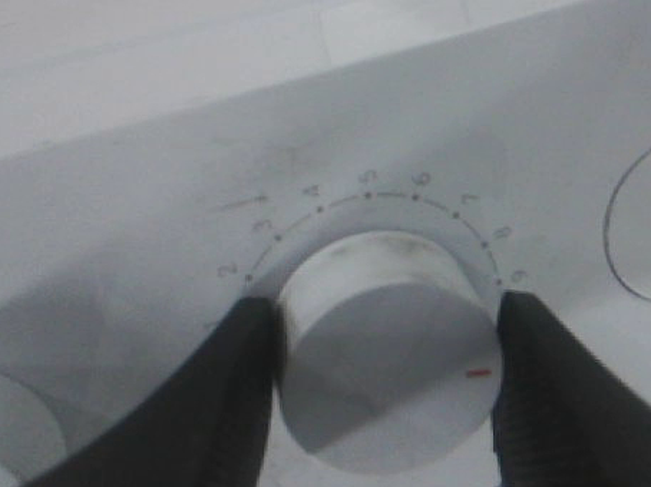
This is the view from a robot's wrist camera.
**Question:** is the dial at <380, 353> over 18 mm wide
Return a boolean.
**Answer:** True

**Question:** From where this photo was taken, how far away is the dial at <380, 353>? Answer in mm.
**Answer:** 107

